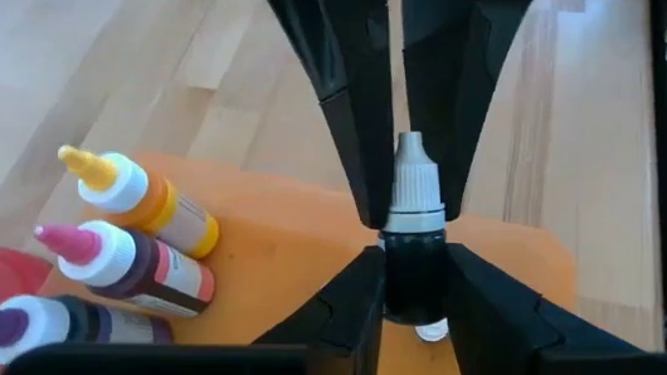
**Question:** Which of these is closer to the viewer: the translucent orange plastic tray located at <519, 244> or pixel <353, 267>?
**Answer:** Pixel <353, 267>, it seems.

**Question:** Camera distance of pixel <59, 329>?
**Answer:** About 18.2 cm from the camera.

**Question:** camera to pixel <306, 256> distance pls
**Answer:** Approximately 26.9 cm.

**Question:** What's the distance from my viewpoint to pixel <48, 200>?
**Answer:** Somewhere near 32.2 cm.

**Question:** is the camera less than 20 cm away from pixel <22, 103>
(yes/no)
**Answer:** no

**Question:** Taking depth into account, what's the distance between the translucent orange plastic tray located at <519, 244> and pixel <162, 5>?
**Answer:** My estimate is 38.3 cm.

